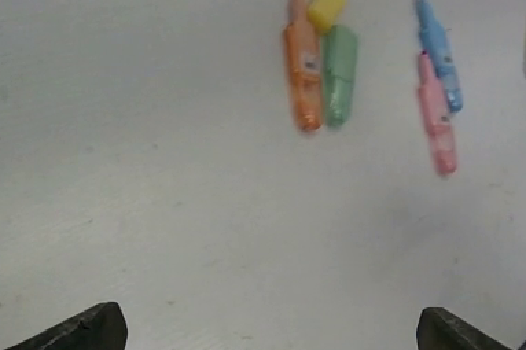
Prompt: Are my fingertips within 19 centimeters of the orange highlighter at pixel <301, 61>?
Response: No.

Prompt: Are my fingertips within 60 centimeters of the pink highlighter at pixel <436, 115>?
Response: Yes.

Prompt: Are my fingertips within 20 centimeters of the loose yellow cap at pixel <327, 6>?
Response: No.

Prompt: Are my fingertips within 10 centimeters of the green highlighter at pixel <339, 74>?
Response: No.

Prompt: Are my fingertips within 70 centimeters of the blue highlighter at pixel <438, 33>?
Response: Yes.

